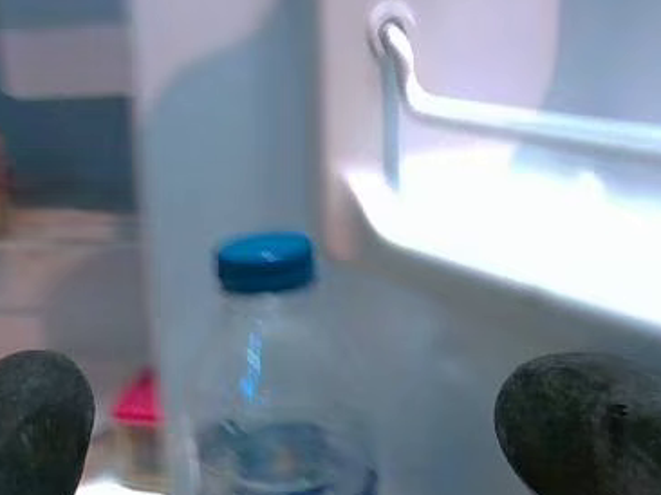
Which side should I shove the pink lid from, left or right, so it slides out of the frame across the more distant side edge?

left

If the column index for the pink lid were accidentally copied from the bottle at pixel <286, 474>, would it be too small or too large, with columns numbered left to right?

too large

Flicking between left and right images of a stereo camera here, which would appear to jump less: the pink lid or the bottle at pixel <286, 474>?

the pink lid

If a horizontal line swept down the image from its top edge, which would it touch first, the bottle at pixel <286, 474> or the blue cap at pixel <260, 261>?

the blue cap

